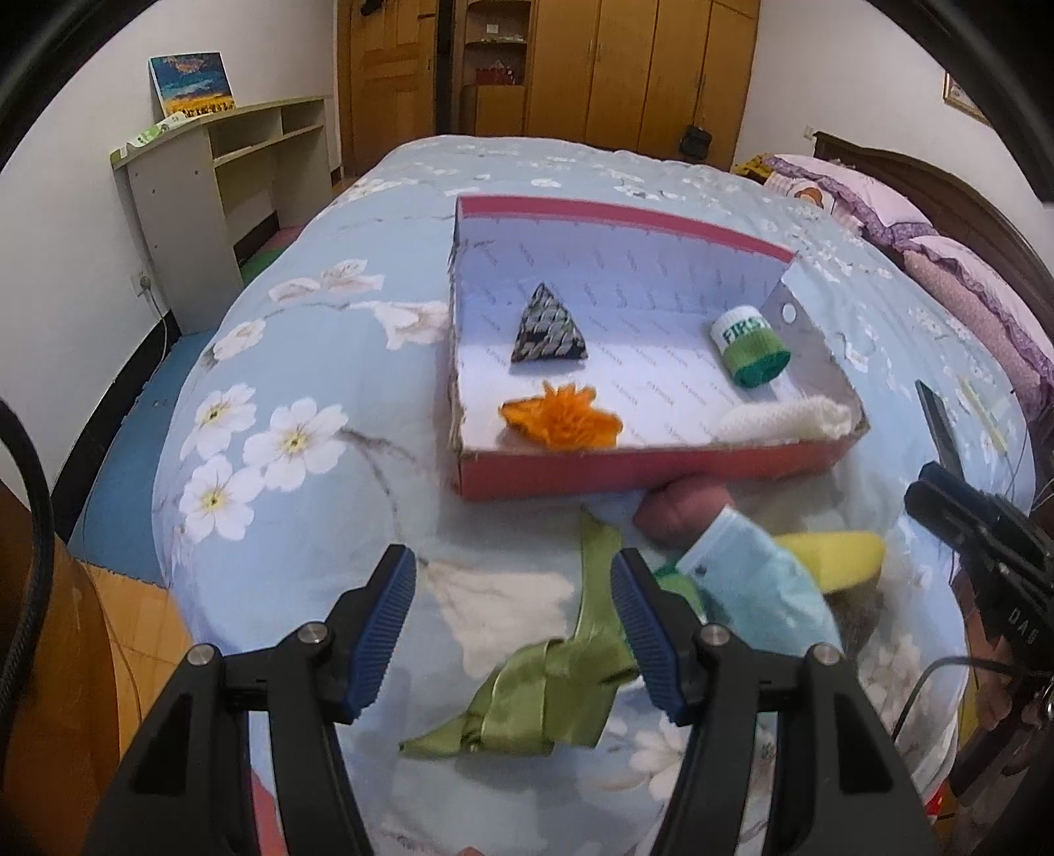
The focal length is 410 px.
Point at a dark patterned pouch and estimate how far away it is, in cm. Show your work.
Location: (548, 325)
Opposite edges: (545, 284), (549, 360)
Span in the image = sqrt((549 - 545)^2 + (360 - 284)^2) = 76 px
Physical span: about 4.9 cm
Distance from the camera = focal length * physical span / span in the image = 410 * 4.9 / 76 = 26.4 cm
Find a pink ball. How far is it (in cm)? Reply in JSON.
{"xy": [678, 514], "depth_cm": 18.9}
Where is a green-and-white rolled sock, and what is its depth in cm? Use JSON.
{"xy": [751, 348], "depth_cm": 25.5}
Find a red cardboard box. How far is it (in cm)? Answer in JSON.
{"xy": [632, 471], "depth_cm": 19.1}
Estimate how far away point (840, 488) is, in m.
0.229
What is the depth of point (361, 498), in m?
0.198
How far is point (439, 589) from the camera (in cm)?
17.9
